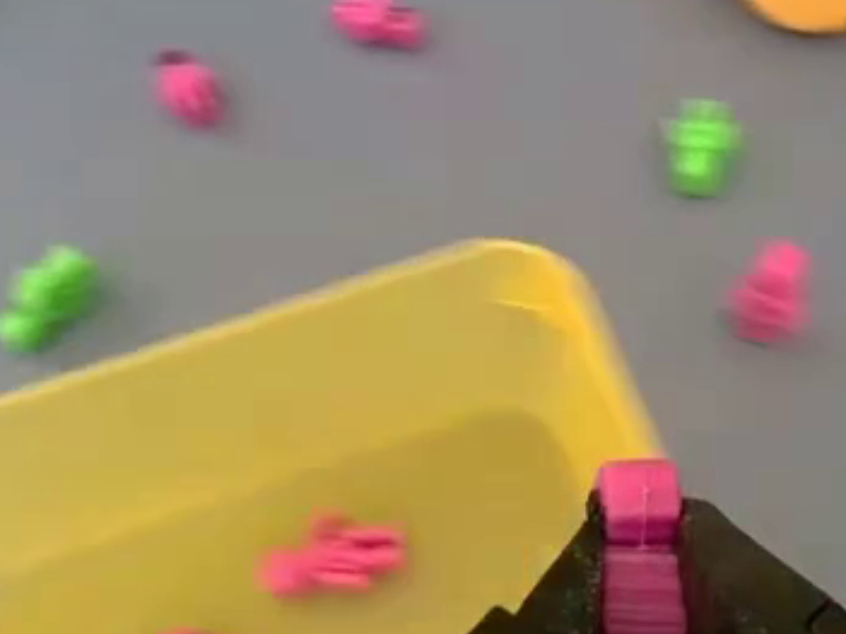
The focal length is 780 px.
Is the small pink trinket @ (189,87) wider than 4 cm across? no
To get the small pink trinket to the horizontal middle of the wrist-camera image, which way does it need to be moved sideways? right
